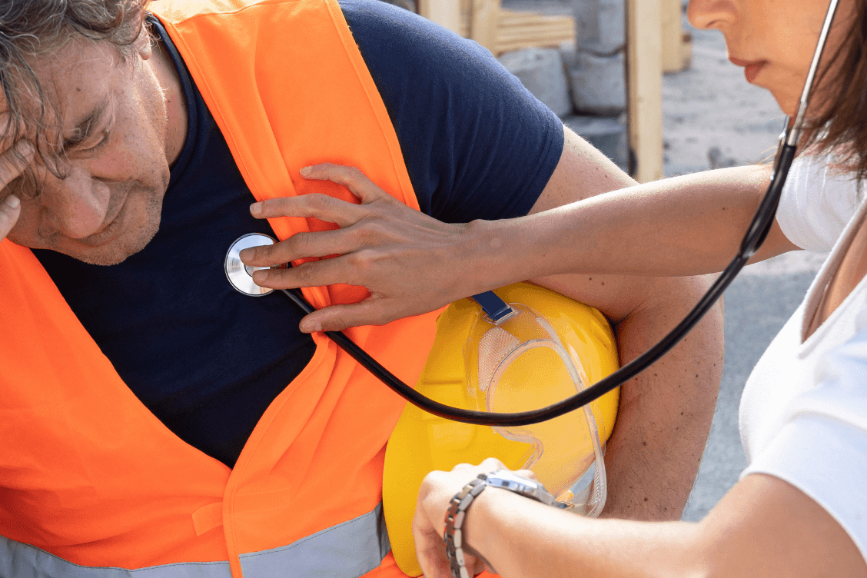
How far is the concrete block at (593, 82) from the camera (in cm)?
575.8
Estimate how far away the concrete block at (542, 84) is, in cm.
557.8
